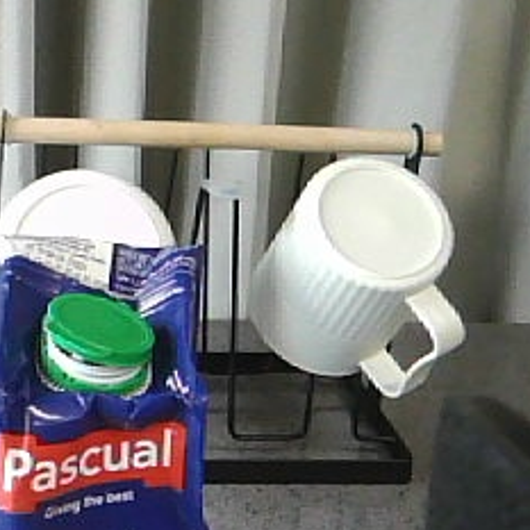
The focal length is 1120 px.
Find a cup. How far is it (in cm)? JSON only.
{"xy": [360, 251], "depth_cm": 53.1}
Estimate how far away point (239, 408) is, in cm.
65.5
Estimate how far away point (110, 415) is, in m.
0.290
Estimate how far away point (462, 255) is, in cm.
83.4
